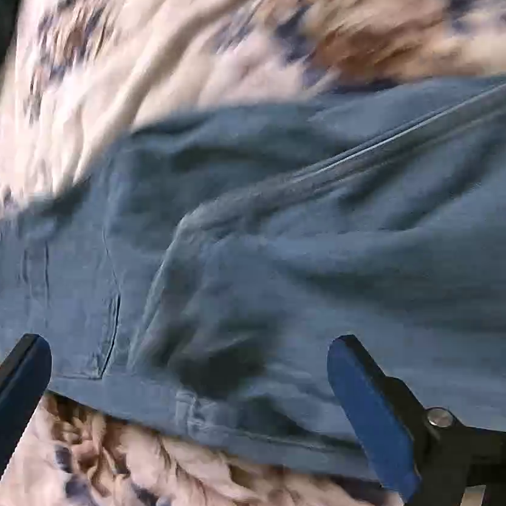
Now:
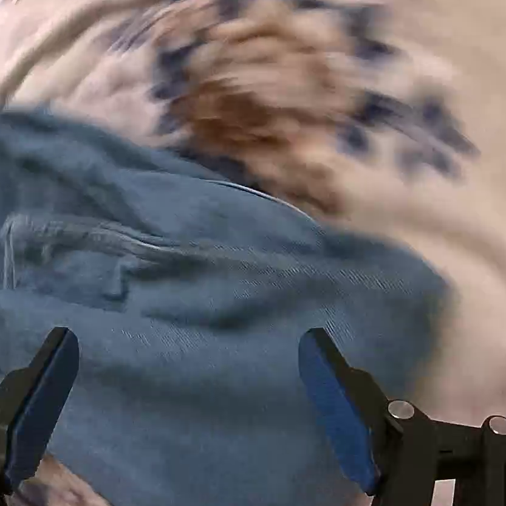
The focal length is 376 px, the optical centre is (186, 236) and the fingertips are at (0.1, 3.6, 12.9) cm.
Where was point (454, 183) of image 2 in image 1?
out of view
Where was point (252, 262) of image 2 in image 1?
[469, 111]
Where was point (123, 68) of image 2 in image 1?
[243, 54]
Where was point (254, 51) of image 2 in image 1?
out of view
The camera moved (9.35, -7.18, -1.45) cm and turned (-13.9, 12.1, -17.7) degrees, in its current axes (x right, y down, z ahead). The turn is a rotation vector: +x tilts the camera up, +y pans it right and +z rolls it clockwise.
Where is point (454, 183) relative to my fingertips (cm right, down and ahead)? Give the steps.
Same point in image 1: out of view, so can't triangulate
Estimated depth ≈ 16.0 cm
Right of the camera ≈ 14.2 cm
Down from the camera ≈ -2.8 cm
From the fingertips = (right, down, depth) - fingertips = (14.2, -2.8, 16.0) - (0.1, 3.6, 12.9) = (14.1, -6.4, 3.1) cm
If I closed now, would that point be between the fingertips? no
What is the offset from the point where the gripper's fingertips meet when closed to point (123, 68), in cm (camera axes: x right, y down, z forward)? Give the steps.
Same point in image 1: (243, 54)
Lens distortion: too large to triangulate
Estimated depth ≈ 26.0 cm
Right of the camera ≈ -4.8 cm
Down from the camera ≈ -12.6 cm
From the fingertips = (right, down, depth) - fingertips = (-4.8, -12.6, 26.0) - (0.1, 3.6, 12.9) = (-4.9, -16.2, 13.1) cm
If I closed now, would that point be between the fingertips? no
